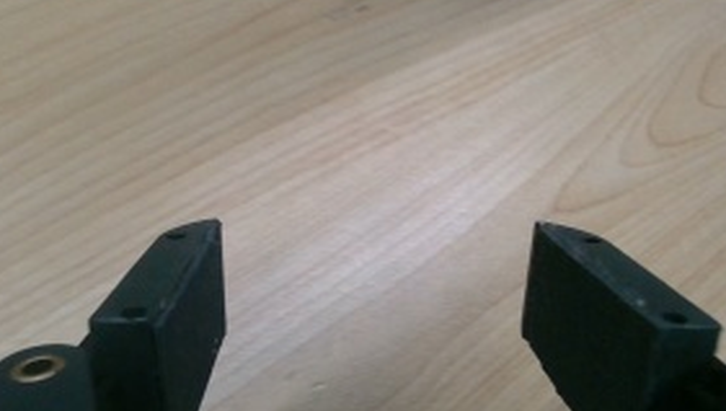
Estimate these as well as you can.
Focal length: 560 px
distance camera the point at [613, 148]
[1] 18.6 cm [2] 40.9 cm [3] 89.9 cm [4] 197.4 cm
[1]
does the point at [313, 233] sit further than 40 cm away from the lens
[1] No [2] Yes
[1]
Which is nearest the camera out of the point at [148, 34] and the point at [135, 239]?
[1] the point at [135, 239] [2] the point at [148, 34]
[1]
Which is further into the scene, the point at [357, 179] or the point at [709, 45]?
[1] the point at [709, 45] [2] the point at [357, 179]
[1]
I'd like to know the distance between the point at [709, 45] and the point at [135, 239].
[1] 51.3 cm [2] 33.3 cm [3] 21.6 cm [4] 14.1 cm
[3]
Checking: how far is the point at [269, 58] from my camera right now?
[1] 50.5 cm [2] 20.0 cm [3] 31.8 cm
[2]
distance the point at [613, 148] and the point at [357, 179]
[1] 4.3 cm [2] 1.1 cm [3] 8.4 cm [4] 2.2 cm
[3]
